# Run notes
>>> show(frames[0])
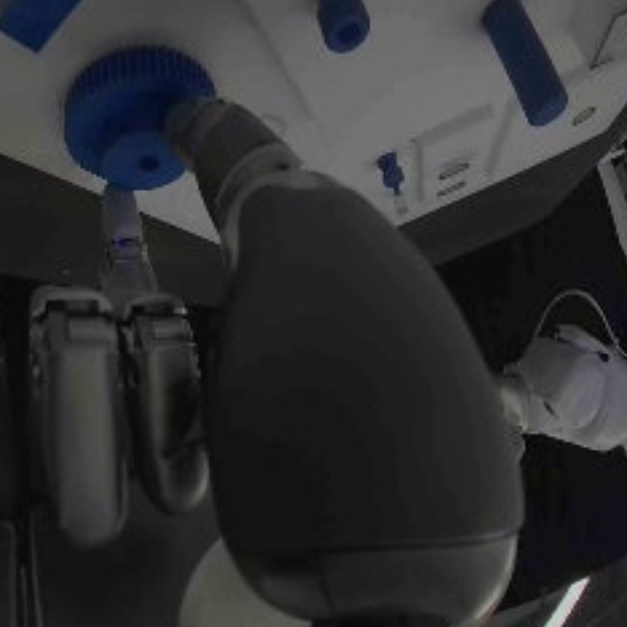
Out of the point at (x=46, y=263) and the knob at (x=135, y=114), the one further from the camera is the point at (x=46, y=263).
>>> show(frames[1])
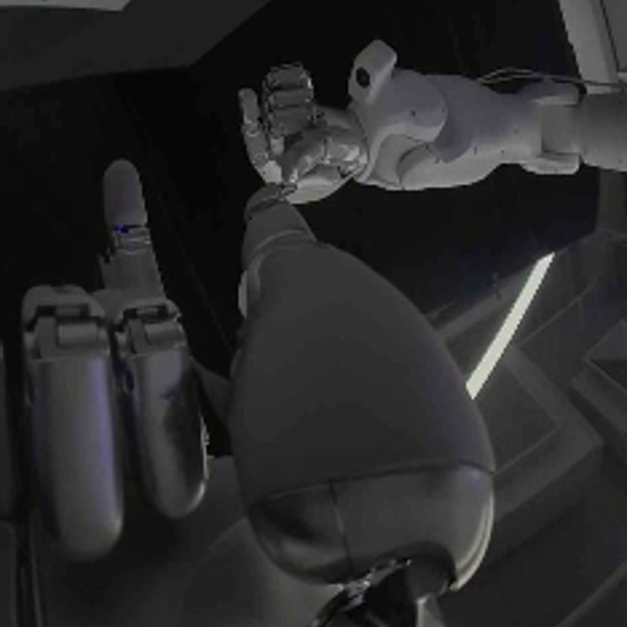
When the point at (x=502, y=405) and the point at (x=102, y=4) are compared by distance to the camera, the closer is the point at (x=102, y=4).
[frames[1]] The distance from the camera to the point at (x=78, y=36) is 13in.
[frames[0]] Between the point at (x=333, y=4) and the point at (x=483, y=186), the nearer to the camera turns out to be the point at (x=333, y=4).
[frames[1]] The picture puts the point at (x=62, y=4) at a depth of 9in.
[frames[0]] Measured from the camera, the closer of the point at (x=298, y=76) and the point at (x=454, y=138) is the point at (x=298, y=76).
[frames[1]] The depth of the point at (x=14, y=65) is 10in.
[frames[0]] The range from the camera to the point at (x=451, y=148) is 9in.
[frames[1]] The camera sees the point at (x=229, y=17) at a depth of 24in.
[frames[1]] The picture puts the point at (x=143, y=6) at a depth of 14in.
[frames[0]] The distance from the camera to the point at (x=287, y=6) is 4in.
